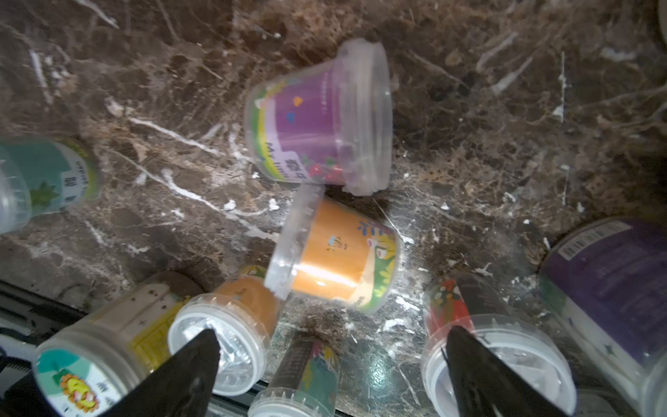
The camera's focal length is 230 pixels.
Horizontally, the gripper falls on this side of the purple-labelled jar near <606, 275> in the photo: left
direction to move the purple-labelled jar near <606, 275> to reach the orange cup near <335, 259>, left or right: left
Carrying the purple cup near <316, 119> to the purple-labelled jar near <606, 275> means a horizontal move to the right in the frame.
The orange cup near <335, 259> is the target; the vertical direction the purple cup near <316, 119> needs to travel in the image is down.
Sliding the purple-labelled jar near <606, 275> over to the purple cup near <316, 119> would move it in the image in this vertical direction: up.
